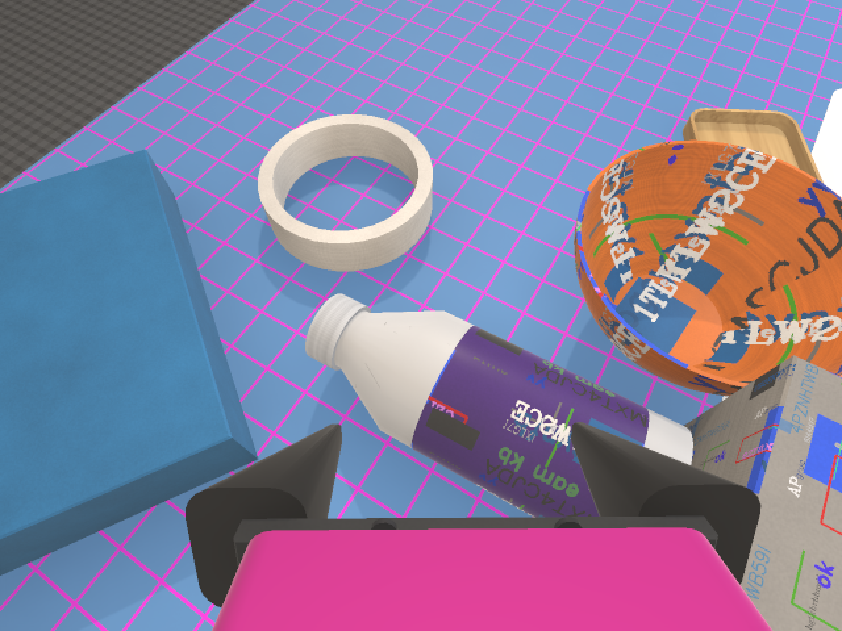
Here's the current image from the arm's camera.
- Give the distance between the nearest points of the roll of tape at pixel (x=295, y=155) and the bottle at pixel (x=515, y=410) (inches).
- 1.3 inches
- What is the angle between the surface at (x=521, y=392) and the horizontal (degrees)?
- 3 deg
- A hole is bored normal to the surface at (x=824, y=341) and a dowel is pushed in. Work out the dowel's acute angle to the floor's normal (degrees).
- 65 deg
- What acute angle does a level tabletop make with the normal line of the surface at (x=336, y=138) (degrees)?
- 0 deg
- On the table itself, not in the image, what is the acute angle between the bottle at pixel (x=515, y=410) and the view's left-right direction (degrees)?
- 29 deg
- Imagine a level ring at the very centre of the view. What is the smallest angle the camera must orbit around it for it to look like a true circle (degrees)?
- 29 deg
